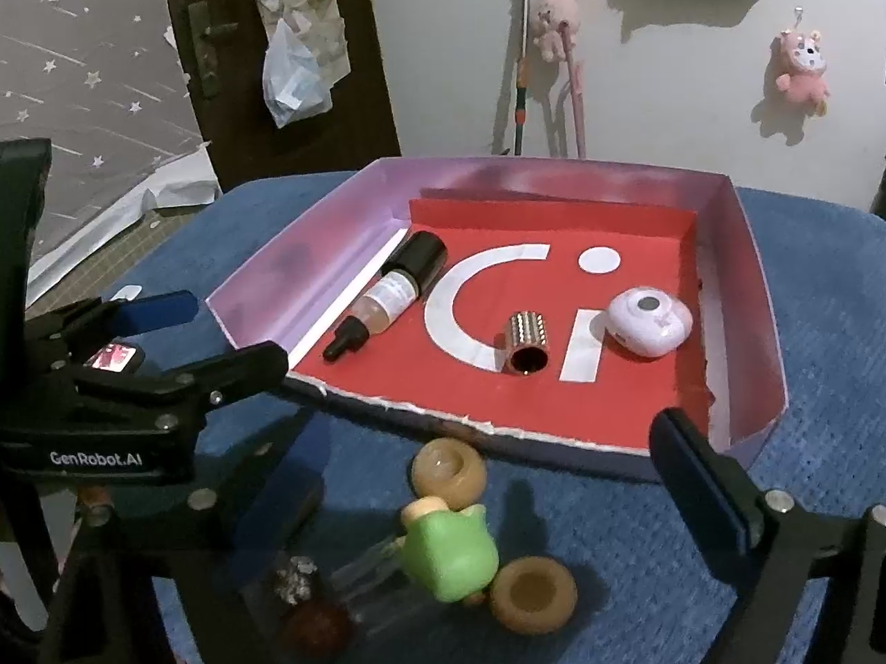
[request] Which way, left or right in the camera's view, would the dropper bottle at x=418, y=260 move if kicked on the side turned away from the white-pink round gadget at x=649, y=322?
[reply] Right
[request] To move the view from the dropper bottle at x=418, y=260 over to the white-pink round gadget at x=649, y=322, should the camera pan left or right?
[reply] Right
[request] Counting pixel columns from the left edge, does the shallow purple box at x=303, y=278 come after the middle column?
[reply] No
